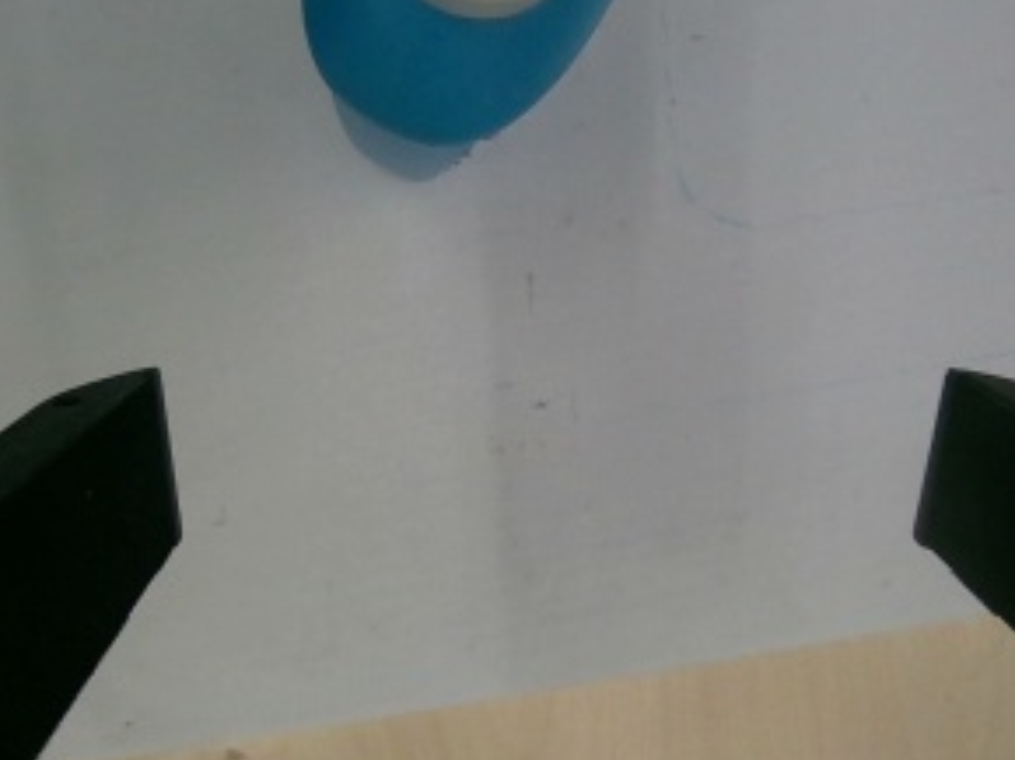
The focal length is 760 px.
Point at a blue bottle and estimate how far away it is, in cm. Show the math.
Position in the image: (442, 71)
Endpoints: (309, 38), (586, 38)
Apparent size = 586 - 309 = 277 px
Actual size: about 4.8 cm
Distance from the camera = focal length * actual size / apparent size = 760 * 4.8 / 277 = 13.2 cm
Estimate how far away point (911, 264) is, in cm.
31.9
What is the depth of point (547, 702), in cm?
34.7
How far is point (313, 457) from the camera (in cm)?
30.9
